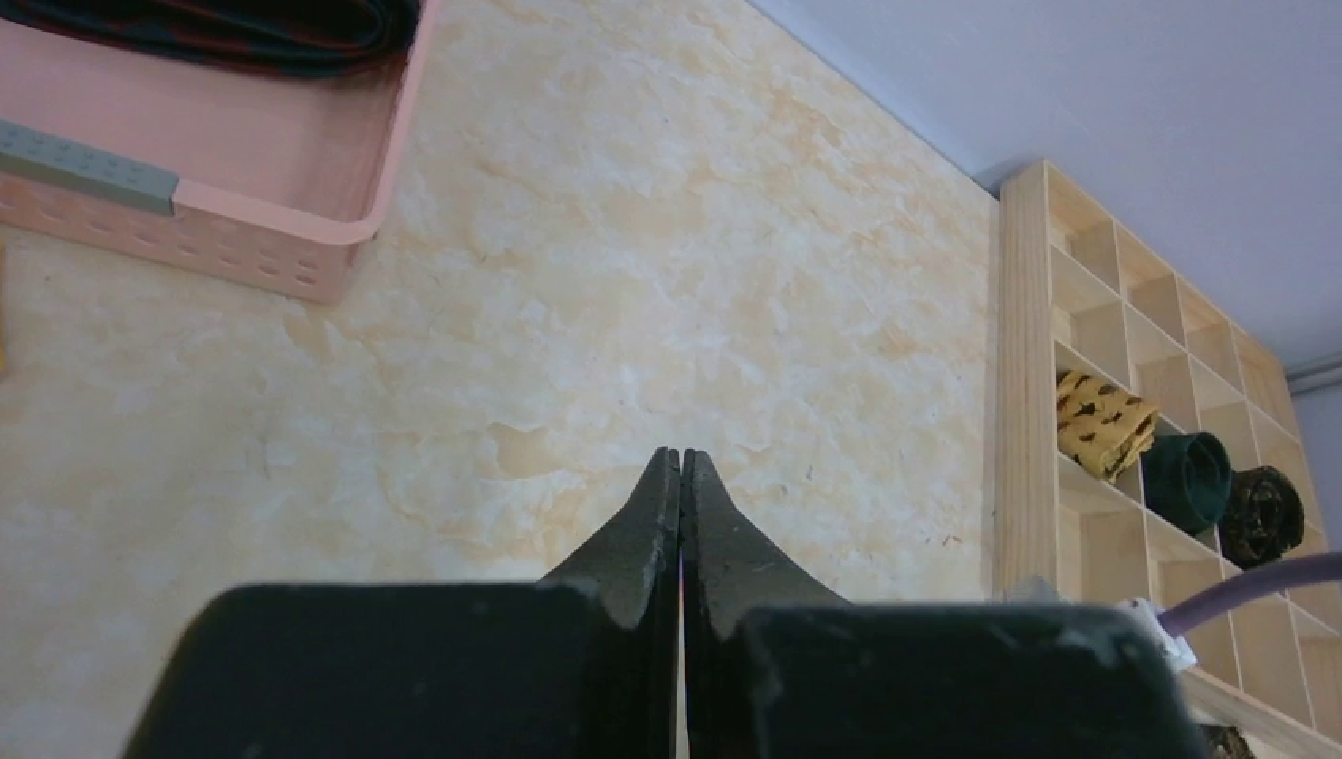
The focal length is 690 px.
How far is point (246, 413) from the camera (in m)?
0.291
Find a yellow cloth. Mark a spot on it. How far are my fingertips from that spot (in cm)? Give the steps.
Where the fingertips would meet: at (682, 468), depth ≈ 14.9 cm
Yellow cloth: at (1106, 418), depth ≈ 53.1 cm
Ahead = object depth - fingertip depth = 53.1 - 14.9 = 38.2 cm
Right of the fingertips ≈ 33.3 cm
Down from the fingertips ≈ 1.1 cm
Total distance = √(ahead² + right² + down²) = √(38.2² + 33.3² + 1.1²) = 50.7 cm
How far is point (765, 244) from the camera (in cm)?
49.4
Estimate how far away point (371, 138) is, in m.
0.357
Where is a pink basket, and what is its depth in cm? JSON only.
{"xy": [277, 149], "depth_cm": 33.3}
